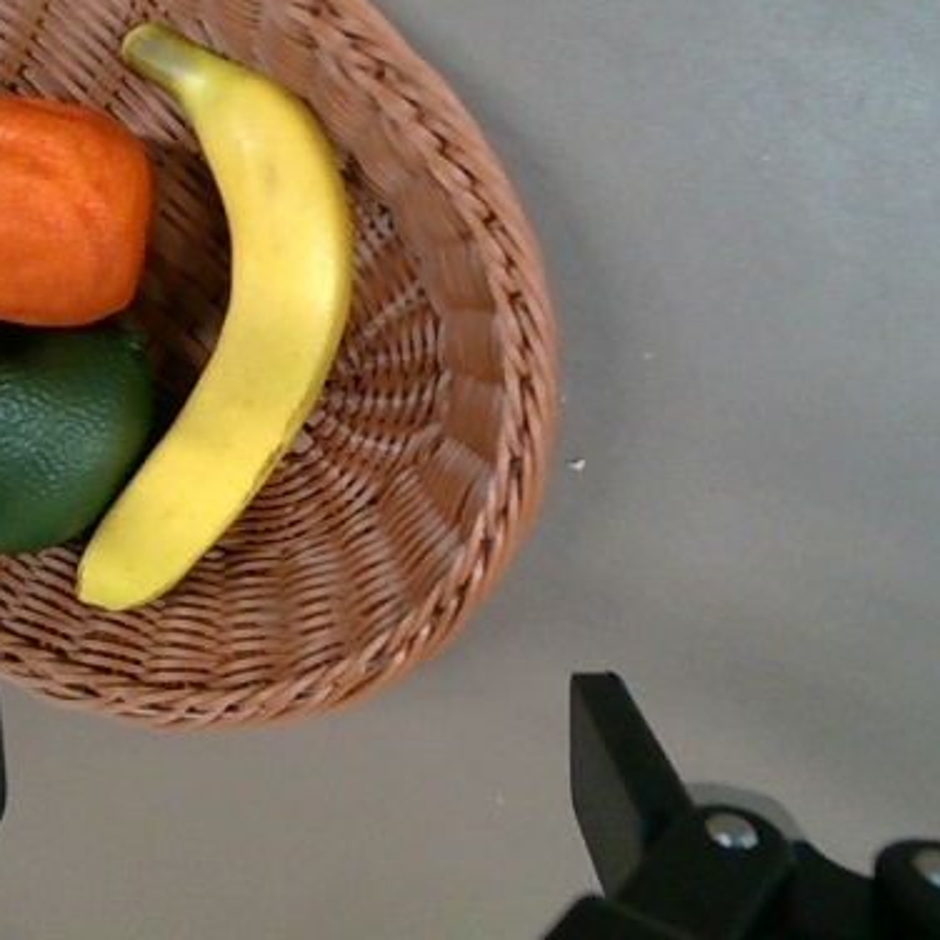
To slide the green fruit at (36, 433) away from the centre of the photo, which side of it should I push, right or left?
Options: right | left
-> right
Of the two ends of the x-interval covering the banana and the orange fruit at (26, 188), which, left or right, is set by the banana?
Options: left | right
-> right
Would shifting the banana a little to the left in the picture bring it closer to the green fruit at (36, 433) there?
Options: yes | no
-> yes
